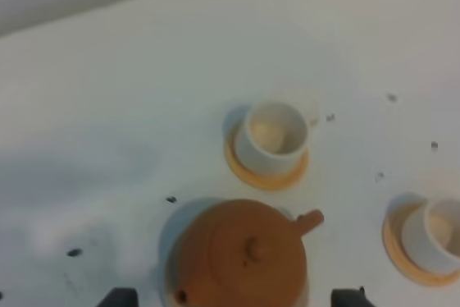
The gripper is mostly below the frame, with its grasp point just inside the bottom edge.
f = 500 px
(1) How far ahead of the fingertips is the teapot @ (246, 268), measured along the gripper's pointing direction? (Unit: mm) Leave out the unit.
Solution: 156
